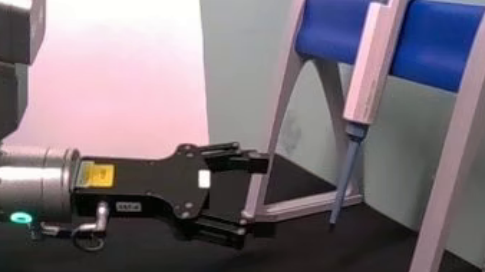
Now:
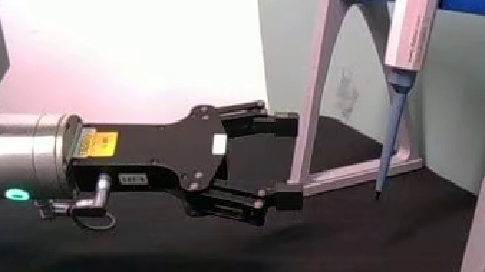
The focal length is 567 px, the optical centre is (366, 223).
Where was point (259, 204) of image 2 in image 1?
[241, 231]
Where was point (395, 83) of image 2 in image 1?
[351, 134]
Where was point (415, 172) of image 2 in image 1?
[355, 206]
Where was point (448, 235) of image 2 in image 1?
[388, 262]
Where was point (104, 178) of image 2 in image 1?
[103, 205]
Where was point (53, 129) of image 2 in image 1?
[60, 161]
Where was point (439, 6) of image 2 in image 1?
[389, 73]
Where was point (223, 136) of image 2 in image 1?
[206, 172]
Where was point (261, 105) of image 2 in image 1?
[236, 146]
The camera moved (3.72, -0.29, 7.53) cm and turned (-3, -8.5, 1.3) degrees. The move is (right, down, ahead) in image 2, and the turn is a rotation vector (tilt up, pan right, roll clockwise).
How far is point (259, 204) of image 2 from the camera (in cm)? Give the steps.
Match in image 1: (241, 231)
Lens distortion: small
Corrected for the turn = (241, 231) rotated by (3, 8.5, -1.3) degrees = (327, 203)
Disparity in x = 327 - 259 = 68 px
Pixels from centre = 327 - 366 = -39 px
Depth = (focal length * move right - pixels from centre * move ahead) / disparity = (567 * 3.72 - (-39) * 7.53) / 68 = (2109.24 - (-293.67)) / 68 = 2402.91 / 68 = 35.3 cm
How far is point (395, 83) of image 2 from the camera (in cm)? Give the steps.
Match in image 1: (351, 134)
Lens distortion: small
Corrected for the turn = (351, 134) rotated by (3, 8.5, -1.3) degrees = (433, 102)
Disparity in x = 433 - 395 = 38 px
Pixels from centre = 433 - 366 = 67 px
Depth = (focal length * move right - pixels from centre * move ahead) / disparity = (567 * 3.72 - 67 * 7.53) / 38 = (2109.24 - 504.51) / 38 = 1604.73 / 38 = 42.2 cm
